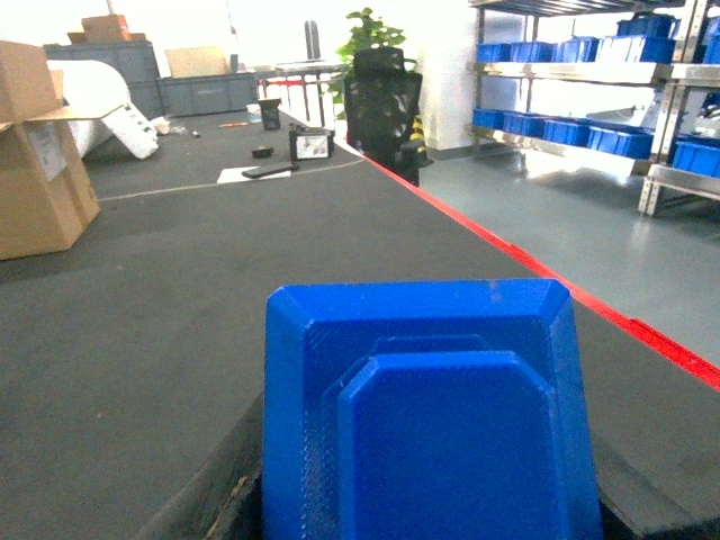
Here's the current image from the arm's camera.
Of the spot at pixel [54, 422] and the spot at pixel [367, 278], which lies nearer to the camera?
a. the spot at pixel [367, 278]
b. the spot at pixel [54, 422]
b.
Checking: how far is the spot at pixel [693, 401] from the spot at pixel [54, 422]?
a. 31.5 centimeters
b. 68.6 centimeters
b.
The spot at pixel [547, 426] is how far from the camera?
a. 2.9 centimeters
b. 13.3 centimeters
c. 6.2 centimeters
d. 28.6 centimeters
c.
